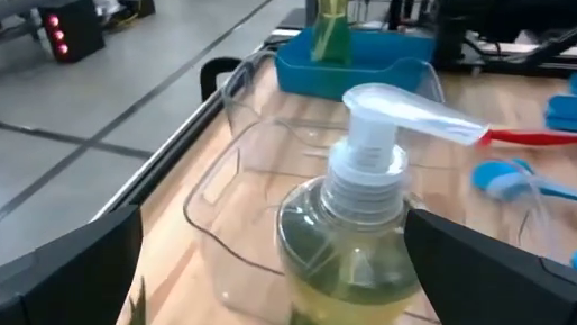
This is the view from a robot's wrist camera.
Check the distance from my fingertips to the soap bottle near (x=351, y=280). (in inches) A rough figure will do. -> 2 inches
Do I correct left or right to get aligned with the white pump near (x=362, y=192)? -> right
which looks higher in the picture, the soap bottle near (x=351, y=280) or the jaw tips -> the jaw tips
